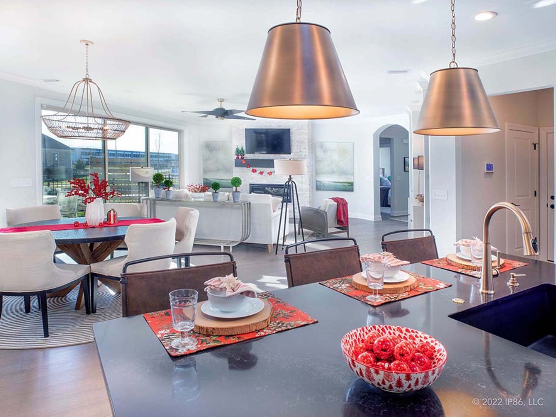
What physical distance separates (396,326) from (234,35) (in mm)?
3420

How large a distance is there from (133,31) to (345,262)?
10.1 ft

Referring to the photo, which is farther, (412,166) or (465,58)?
(412,166)

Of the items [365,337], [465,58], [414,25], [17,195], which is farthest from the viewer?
[17,195]

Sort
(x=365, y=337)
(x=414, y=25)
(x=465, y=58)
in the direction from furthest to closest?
1. (x=465, y=58)
2. (x=414, y=25)
3. (x=365, y=337)

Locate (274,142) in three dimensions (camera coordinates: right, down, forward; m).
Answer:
(-0.10, -1.72, 10.11)

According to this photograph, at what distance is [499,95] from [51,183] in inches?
260

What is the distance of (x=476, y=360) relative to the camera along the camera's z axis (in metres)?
1.02

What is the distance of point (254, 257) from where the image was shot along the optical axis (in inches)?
226

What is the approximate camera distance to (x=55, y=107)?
20.4ft

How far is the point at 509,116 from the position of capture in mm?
4974

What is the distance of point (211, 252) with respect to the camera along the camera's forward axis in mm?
1816

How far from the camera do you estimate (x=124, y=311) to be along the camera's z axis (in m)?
1.47

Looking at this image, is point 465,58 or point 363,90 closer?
point 465,58

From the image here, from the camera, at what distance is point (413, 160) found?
7.36 meters

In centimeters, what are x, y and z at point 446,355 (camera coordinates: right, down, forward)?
(42, 37, 97)

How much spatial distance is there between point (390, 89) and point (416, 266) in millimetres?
5045

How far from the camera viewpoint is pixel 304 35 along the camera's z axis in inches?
44.2

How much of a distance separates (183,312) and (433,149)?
14.3ft

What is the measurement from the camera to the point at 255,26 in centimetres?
358

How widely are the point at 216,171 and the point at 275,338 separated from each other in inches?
373

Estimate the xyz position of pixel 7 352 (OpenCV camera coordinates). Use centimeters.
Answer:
(-193, 103, 274)

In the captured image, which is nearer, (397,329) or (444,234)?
(397,329)
